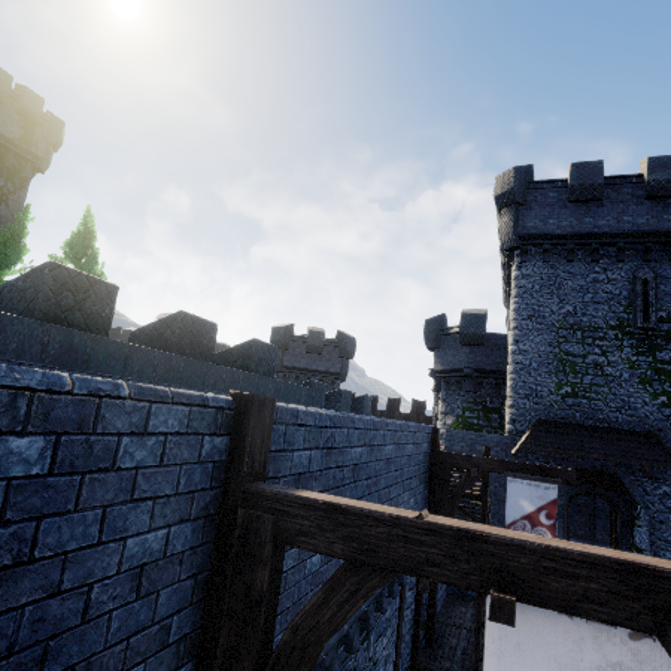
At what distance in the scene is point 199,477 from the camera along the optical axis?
129 inches

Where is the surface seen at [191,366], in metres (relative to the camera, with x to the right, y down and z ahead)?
(-2.71, 0.56, 8.93)

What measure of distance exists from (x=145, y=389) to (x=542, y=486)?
1107 cm

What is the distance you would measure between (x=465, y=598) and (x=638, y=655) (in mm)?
20506

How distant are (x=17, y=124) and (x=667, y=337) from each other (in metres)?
37.5

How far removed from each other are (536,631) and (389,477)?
5.50m

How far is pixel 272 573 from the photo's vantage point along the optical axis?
3365 mm

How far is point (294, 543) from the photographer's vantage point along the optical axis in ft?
10.8

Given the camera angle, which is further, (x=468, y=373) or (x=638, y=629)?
(x=468, y=373)

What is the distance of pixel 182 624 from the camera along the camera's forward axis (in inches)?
127

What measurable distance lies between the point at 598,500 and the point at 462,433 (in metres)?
8.81

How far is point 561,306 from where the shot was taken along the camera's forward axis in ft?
71.9

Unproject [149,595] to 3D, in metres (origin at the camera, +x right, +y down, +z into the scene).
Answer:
(-1.12, 1.55, 2.90)

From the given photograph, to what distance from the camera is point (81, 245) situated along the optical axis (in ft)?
92.4

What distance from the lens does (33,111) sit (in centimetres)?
2944

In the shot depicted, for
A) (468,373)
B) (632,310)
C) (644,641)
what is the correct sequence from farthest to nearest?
(468,373)
(632,310)
(644,641)

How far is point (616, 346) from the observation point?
20.9 meters

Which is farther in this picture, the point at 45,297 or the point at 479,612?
the point at 479,612

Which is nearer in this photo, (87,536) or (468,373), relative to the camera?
(87,536)

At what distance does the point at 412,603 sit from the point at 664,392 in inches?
547

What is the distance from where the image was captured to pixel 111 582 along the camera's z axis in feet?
8.55

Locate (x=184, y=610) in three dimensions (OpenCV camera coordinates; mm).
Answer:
(-1008, 1817, 3225)

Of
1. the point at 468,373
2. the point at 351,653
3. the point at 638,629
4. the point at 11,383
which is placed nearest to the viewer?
the point at 11,383
